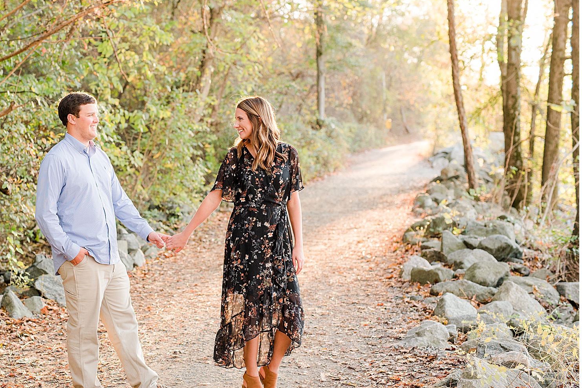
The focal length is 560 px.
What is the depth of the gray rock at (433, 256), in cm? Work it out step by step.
Edges: (420, 256), (446, 255)
True span ≈ 34.9 cm
Span in pixels = √((446 − 420)² + (256 − 255)²) = 26 px
Distance = focal length × true span ÷ span in pixels = 560 × 34.9 ÷ 26 = 751.7 cm
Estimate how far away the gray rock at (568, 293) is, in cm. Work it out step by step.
Edges: (577, 281), (577, 306)
True span ≈ 28.6 cm
Span in pixels = 306 − 281 = 25 px
Distance = focal length × true span ÷ span in pixels = 560 × 28.6 ÷ 25 = 640.6 cm
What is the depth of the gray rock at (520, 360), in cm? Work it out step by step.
Edges: (490, 358), (549, 365)
True span ≈ 40.1 cm
Span in pixels = √((549 − 490)² + (365 − 358)²) = 59 px
Distance = focal length × true span ÷ span in pixels = 560 × 40.1 ÷ 59 = 380.6 cm
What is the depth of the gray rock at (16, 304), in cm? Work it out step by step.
Edges: (7, 292), (30, 317)
True span ≈ 37.5 cm
Span in pixels = √((30 − 7)² + (317 − 292)²) = 34 px
Distance = focal length × true span ÷ span in pixels = 560 × 37.5 ÷ 34 = 617.6 cm
